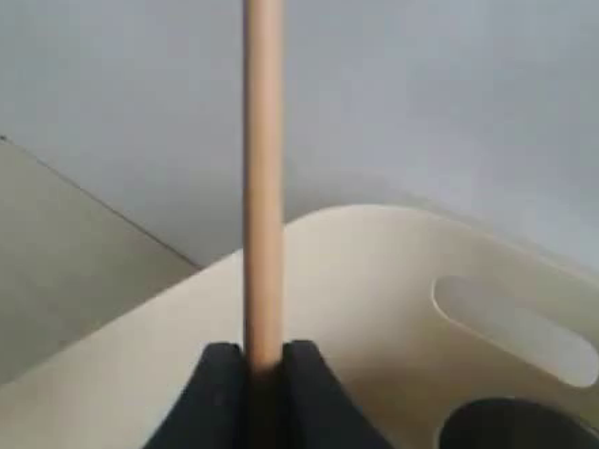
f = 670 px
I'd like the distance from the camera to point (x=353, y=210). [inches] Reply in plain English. From the lens, point (x=353, y=210) is about 12.7 inches away.
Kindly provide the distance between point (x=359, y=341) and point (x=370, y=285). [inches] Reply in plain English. Going straight from point (x=359, y=341) to point (x=370, y=285) covers 1.3 inches.
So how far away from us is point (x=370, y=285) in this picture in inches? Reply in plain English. Point (x=370, y=285) sits 13.3 inches from the camera.
